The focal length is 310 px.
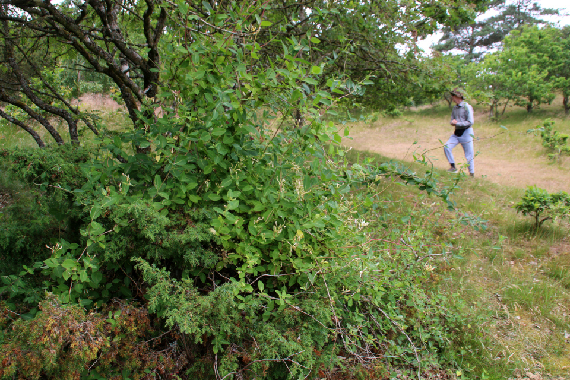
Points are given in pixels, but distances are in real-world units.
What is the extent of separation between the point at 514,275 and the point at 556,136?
10568 mm

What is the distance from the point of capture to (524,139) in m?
13.7

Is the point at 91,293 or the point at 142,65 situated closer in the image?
the point at 91,293

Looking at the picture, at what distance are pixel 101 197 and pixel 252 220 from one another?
0.79 meters

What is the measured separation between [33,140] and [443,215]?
7.29 m

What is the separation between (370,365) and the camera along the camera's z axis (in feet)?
6.43

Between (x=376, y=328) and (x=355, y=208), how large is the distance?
92cm

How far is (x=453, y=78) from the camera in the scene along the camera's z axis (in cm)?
550

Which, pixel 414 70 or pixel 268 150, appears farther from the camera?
pixel 414 70

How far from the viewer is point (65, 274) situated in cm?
145

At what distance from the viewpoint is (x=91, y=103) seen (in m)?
10.3

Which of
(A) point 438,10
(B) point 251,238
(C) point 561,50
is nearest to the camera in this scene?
(B) point 251,238

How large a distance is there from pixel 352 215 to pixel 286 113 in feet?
3.83

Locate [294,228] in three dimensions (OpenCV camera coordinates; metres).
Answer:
(0.05, 0.21, 1.75)

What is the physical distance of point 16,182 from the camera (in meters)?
3.11

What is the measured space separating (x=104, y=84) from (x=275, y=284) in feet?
49.6

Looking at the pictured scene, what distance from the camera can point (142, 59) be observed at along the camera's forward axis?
2582 millimetres

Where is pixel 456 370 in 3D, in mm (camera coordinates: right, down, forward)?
(1202, 1269, 2197)

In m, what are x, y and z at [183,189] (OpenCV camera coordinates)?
(-0.57, 0.00, 1.75)

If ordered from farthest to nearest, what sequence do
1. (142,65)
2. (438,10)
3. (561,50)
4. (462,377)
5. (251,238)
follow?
1. (561,50)
2. (438,10)
3. (142,65)
4. (462,377)
5. (251,238)

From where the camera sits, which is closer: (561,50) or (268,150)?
(268,150)

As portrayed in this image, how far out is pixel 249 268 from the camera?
1650mm

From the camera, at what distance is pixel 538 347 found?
2432 millimetres
